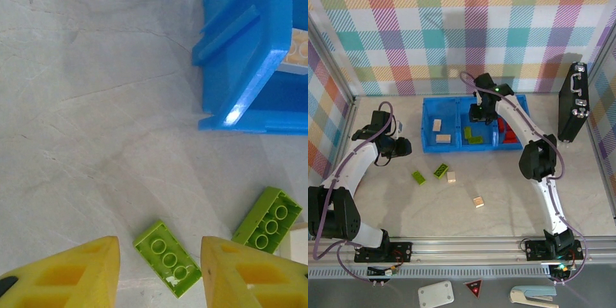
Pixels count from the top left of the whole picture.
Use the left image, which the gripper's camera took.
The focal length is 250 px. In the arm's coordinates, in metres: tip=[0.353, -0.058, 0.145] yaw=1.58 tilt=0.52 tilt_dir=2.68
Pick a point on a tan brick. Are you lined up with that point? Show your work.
Tan brick: at (300, 244)
Where the gripper would land: (121, 197)
Error right in the picture ≈ 0.169 m
Error up in the picture ≈ -0.051 m
Picture right, in the arm's axes = (cos(yaw), sin(yaw)) = (cos(1.58), sin(1.58)) = (-0.009, 1.000)
Picture up, in the arm's axes = (-sin(yaw), cos(yaw)) = (-1.000, -0.009)
Move = error right × picture right + error up × picture up = 0.169 × (-0.009, 1.000) + (-0.051) × (-1.000, -0.009) = (0.049, 0.169) m
New position = tip + move = (0.353, -0.058) + (0.049, 0.169) = (0.402, 0.111) m
Distance to move = √(0.049² + 0.169²) = 0.176 m
Lined up (within 0.02 m)? 0.176 ≥ 0.02, so no
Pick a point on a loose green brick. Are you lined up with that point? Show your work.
Loose green brick: at (167, 258)
Where the gripper would land: (121, 197)
Error right in the picture ≈ 0.037 m
Error up in the picture ≈ -0.052 m
Picture right, in the arm's axes = (cos(yaw), sin(yaw)) = (cos(1.58), sin(1.58)) = (-0.009, 1.000)
Picture up, in the arm's axes = (-sin(yaw), cos(yaw)) = (-1.000, -0.009)
Move = error right × picture right + error up × picture up = 0.037 × (-0.009, 1.000) + (-0.052) × (-1.000, -0.009) = (0.052, 0.037) m
New position = tip + move = (0.353, -0.058) + (0.052, 0.037) = (0.405, -0.021) m
Distance to move = √(0.052² + 0.037²) = 0.064 m
Lined up (within 0.02 m)? 0.064 ≥ 0.02, so no
